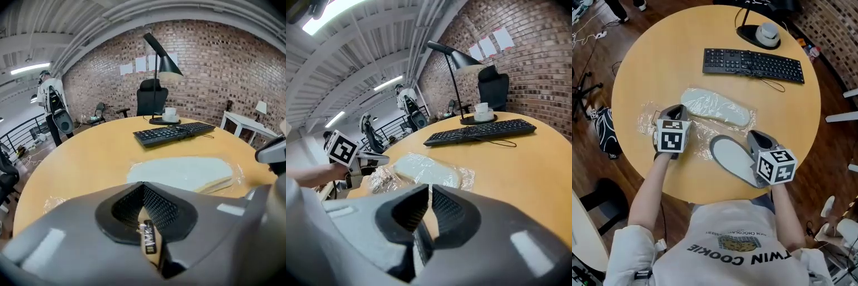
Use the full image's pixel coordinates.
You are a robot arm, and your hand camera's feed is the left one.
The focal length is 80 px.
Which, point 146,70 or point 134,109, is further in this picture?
point 134,109

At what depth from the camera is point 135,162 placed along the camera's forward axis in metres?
0.241

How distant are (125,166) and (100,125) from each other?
1.468 ft

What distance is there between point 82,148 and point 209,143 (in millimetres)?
542

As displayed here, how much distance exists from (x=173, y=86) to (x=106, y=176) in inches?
64.78

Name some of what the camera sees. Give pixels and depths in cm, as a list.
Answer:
- bagged slipper [181,170]: 17.7 cm

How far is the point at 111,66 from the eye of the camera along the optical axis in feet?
4.807

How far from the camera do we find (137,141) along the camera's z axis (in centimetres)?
34.1

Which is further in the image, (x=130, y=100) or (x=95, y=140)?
(x=130, y=100)

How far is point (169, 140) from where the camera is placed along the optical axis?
0.296 meters

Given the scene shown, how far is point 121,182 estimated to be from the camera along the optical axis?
0.183 metres

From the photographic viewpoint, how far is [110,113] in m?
2.188

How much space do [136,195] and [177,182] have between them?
0.101 m

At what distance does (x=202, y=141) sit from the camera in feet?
1.044

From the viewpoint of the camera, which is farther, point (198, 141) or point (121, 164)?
point (198, 141)

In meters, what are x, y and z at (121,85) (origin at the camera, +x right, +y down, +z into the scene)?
(-0.466, -1.296, 1.633)

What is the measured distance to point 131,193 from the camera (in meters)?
0.080

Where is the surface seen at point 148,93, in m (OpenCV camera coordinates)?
(0.084, -0.762, 1.199)
